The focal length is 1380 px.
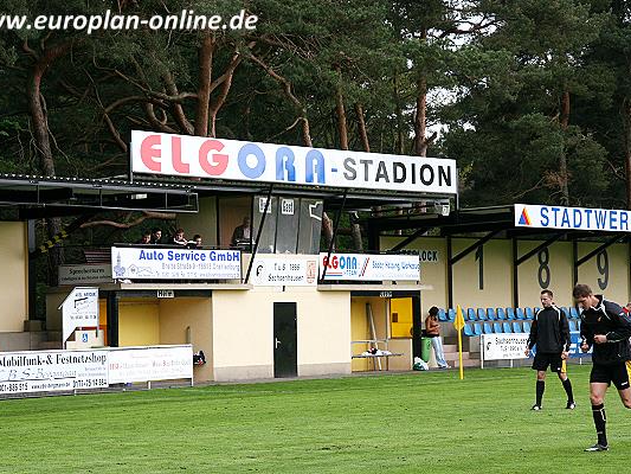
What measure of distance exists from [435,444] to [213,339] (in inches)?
823

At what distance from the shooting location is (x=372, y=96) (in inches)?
1869

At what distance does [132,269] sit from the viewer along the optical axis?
34.9 metres

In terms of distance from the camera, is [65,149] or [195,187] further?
[65,149]

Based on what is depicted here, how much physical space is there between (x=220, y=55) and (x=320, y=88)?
558 cm

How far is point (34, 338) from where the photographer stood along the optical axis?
36397 millimetres

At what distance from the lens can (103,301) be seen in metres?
36.9

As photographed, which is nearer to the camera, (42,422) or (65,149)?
(42,422)

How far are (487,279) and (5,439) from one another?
33.6 metres

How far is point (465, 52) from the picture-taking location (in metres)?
48.8

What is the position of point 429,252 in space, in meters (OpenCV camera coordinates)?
(3.96, 0.56, 48.15)

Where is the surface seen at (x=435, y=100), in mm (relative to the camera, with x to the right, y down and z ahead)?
(5551, -6348, 64094)

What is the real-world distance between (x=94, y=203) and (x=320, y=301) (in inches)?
337

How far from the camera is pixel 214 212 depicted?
1537 inches

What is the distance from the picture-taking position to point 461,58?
159ft

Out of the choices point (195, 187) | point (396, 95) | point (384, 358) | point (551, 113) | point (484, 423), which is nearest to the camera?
point (484, 423)

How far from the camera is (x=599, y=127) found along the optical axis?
68.6 metres

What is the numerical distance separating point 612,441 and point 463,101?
44085mm

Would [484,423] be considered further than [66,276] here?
No

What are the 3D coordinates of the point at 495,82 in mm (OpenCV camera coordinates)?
(6691, -5745, 51351)

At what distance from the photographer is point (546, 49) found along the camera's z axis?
57.9 metres

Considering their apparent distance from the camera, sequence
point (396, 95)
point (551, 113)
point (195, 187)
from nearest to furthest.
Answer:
point (195, 187)
point (396, 95)
point (551, 113)

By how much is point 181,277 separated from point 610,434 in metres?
19.9
